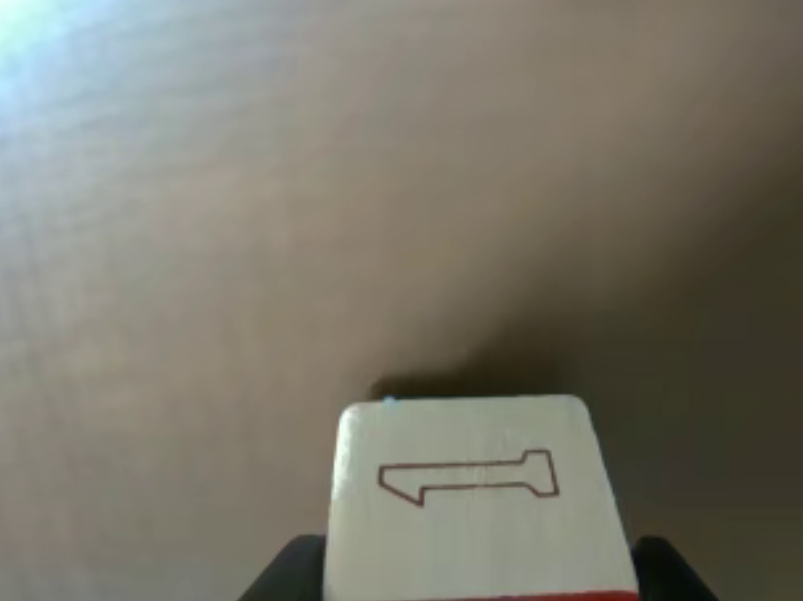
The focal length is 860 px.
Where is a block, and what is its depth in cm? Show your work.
Position in the image: (481, 583)
Edge pixels: (324, 575), (634, 575)
Size in the image = 634 - 324 = 310 px
Actual size: about 2.9 cm
Distance from the camera = focal length * actual size / size in the image = 860 * 2.9 / 310 = 8.0 cm
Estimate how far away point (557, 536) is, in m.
0.085
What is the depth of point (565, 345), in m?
0.110
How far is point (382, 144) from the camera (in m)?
0.095
